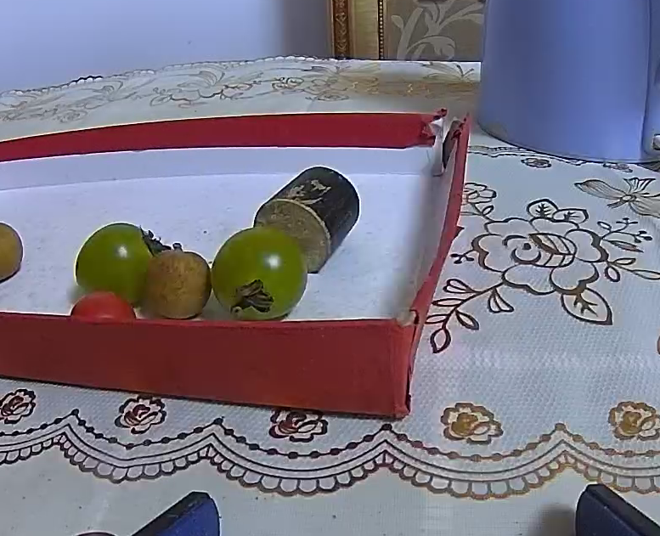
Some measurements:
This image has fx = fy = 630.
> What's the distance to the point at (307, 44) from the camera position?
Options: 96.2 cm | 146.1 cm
96.2 cm
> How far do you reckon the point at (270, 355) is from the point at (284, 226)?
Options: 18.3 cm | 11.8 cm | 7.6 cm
7.6 cm
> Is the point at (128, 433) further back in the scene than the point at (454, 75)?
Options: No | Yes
No
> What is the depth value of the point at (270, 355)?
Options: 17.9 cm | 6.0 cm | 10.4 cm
17.9 cm
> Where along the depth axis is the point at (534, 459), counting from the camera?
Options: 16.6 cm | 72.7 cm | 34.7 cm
16.6 cm
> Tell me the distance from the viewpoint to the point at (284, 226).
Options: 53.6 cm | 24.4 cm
24.4 cm
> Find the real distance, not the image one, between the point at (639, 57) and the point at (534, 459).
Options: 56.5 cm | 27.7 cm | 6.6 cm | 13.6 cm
27.7 cm
